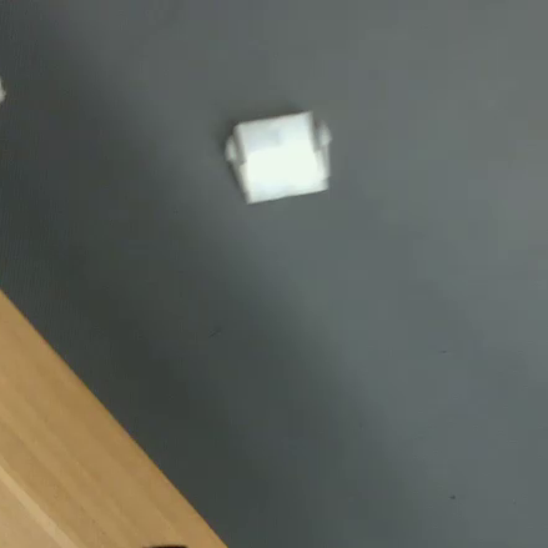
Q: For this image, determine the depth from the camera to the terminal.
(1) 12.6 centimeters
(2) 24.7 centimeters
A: 2
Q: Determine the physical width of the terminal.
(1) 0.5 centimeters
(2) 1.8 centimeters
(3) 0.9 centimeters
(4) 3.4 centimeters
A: 4
